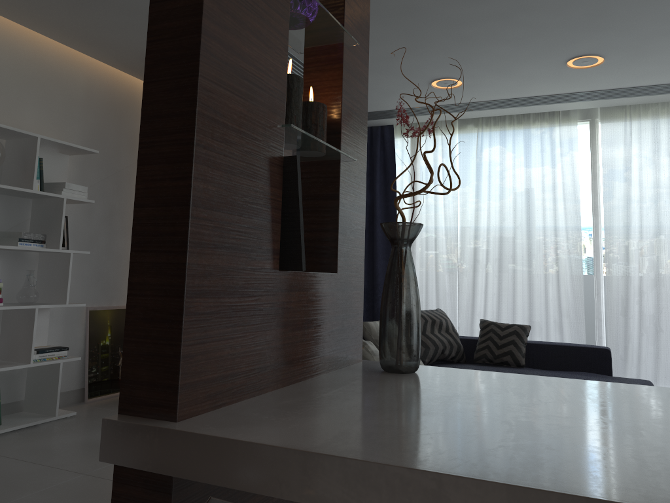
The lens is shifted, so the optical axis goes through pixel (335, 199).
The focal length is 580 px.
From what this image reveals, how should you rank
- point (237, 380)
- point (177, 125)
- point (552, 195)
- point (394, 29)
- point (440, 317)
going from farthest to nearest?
point (552, 195), point (440, 317), point (394, 29), point (237, 380), point (177, 125)

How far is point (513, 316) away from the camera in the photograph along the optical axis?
17.4 ft

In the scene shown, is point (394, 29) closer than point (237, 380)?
No

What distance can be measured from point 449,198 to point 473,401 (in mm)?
4819

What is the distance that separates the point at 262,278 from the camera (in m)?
1.03

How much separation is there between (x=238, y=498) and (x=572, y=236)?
16.0 ft

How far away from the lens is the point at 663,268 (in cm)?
486

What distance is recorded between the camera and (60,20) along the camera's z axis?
371cm

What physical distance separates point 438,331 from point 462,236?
1252mm

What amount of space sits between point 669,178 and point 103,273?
4.74 meters

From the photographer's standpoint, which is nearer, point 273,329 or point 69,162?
point 273,329

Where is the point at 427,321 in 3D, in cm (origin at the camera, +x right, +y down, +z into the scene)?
(75, 98, 467)

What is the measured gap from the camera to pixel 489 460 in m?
0.68

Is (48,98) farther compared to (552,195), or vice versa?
(552,195)

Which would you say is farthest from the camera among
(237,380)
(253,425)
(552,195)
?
(552,195)

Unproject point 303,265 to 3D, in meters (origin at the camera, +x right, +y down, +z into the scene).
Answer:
(-0.06, 0.13, 1.11)

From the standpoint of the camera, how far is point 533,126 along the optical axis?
18.1ft

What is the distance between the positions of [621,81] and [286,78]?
13.6 ft

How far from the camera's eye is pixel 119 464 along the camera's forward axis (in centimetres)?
81

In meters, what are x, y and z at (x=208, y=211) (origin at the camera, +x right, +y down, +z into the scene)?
(-0.20, 0.02, 0.89)

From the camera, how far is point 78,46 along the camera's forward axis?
412cm

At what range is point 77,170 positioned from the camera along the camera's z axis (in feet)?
14.2

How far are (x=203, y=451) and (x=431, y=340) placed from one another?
156 inches
